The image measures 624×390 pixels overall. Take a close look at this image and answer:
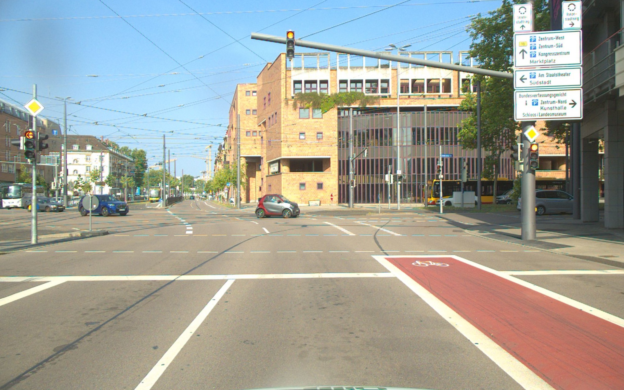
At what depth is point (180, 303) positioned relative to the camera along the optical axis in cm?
727

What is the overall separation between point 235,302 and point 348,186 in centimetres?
6792

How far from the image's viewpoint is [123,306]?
7002 mm

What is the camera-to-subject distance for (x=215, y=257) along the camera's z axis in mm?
12360

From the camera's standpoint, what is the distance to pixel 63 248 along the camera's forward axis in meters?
14.0

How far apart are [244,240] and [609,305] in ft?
39.6

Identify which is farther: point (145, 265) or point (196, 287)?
point (145, 265)

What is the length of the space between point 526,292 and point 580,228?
1479cm

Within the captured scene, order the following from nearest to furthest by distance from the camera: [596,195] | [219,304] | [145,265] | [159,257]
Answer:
[219,304] → [145,265] → [159,257] → [596,195]

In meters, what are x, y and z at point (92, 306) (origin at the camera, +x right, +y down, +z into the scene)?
(-2.95, 1.44, 6.91)

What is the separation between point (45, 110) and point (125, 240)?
14.6ft

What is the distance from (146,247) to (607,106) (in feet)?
58.5

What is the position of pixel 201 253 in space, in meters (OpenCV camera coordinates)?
(-2.91, 1.49, 13.24)

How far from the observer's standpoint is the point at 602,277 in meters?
9.79

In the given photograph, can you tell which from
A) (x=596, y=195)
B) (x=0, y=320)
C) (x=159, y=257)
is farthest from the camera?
(x=596, y=195)

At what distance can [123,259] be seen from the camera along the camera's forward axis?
11841mm

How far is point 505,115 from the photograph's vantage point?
36627 mm

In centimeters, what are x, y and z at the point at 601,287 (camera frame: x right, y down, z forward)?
(470, 150, 869)

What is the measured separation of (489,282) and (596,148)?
19.9 metres

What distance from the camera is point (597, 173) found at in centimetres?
2549

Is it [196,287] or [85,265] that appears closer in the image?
[196,287]

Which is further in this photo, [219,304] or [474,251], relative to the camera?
[474,251]

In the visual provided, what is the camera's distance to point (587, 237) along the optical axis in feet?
56.7
